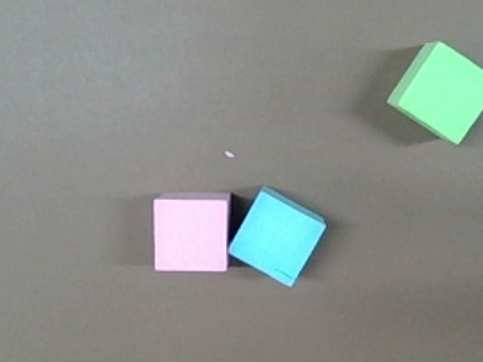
Operator: To reach the bright green block located at x=446, y=91, does the pinkish-red block located at x=193, y=222 need to go left or right, judging by the image?
Robot: right
Operator: Is the pinkish-red block located at x=193, y=222 more than 3 cm in width?
Robot: yes
Operator: To get the bright green block located at x=446, y=91 onto the pinkish-red block located at x=193, y=222, is the required image direction down or up?
Robot: down
Operator: Is the bright green block located at x=446, y=91 too wide relative to a 2.9 cm gripper opening?
Robot: yes
